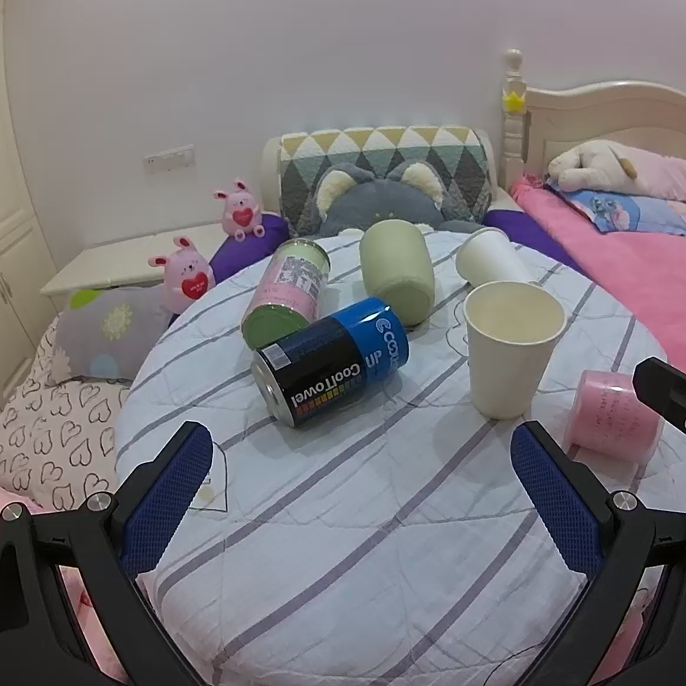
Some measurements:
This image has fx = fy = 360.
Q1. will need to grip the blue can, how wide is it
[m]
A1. around 0.062 metres

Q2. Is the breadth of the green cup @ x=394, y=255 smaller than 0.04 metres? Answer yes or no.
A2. no

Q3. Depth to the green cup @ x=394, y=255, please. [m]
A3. around 0.351 metres

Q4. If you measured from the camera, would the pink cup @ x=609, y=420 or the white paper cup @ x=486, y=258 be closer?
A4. the pink cup

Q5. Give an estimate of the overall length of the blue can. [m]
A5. around 0.116 metres

